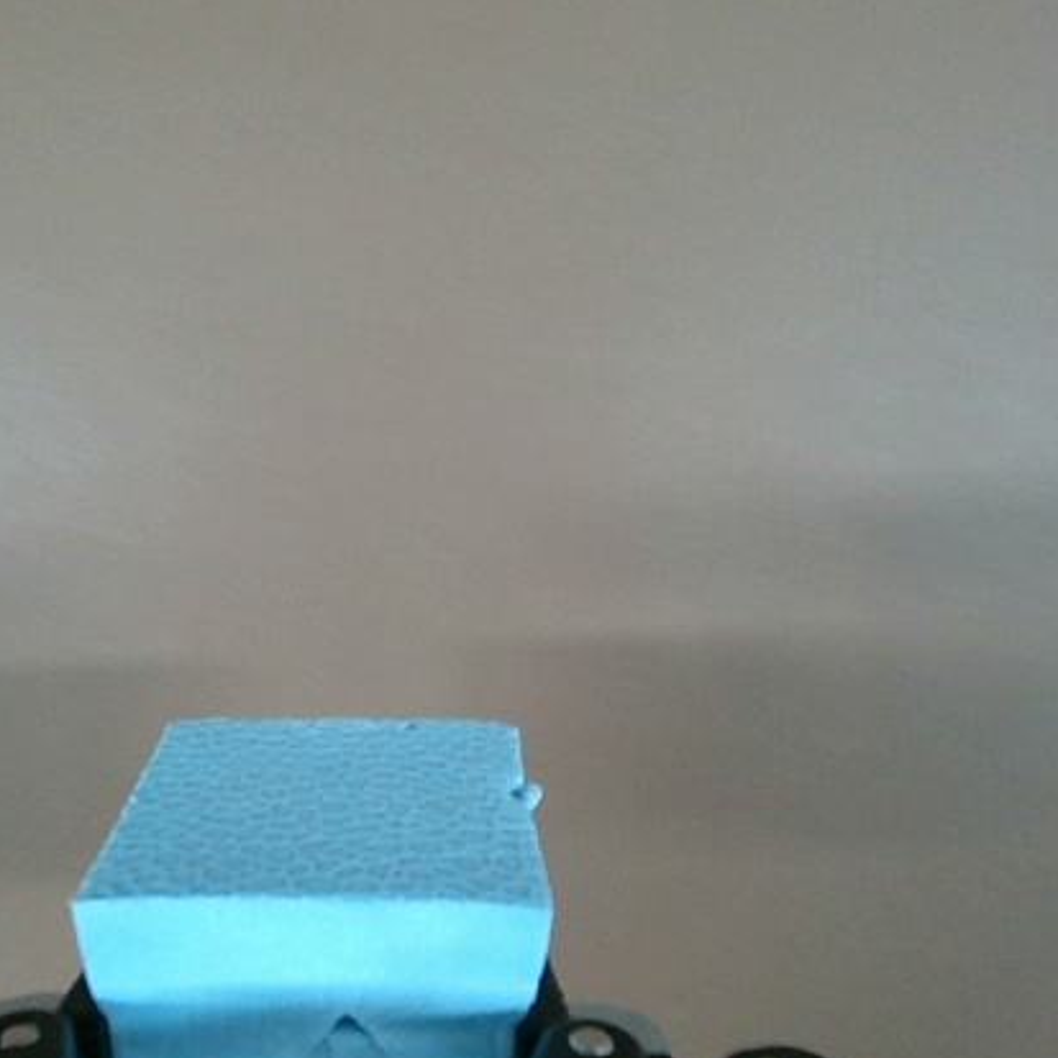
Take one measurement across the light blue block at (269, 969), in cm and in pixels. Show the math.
Physical span ≈ 5.7 cm
Edge pixels: (85, 969), (539, 969)
Span in the image = 539 - 85 = 454 px
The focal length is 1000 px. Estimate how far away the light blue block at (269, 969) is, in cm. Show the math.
Depth = focal length · physical span / span in the image = 1000 · 5.7 / 454 = 12.6 cm
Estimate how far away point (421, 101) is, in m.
0.33
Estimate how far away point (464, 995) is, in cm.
12.4
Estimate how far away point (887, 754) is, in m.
0.35
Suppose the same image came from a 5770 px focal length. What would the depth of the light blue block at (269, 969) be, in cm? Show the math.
Depth = focal length · physical span / span in the image = 5770 · 5.7 / 454 = 72.4 cm
